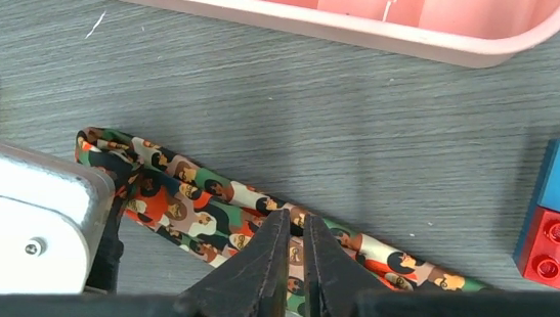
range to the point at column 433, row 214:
9 inches
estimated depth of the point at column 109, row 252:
7 inches
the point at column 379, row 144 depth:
10 inches
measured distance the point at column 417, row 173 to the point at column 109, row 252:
6 inches
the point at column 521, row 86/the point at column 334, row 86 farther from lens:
the point at column 334, row 86
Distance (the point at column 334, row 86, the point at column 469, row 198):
4 inches
